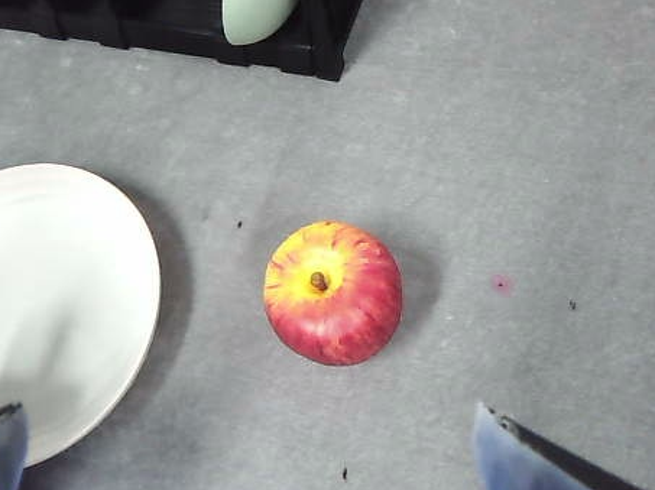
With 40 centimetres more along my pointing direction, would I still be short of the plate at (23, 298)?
No.
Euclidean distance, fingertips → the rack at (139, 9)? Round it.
Around 42 centimetres, I'd say.
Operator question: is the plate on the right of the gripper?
No.
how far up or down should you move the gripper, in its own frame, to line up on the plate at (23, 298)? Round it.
It's 8 centimetres down in the gripper's frame.
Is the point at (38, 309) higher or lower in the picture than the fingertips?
In the picture, the point at (38, 309) appears higher than the fingertips.
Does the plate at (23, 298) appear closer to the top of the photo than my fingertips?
Yes.
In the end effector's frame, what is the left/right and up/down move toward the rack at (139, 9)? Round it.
You'd move 9 centimetres left and 9 centimetres up.
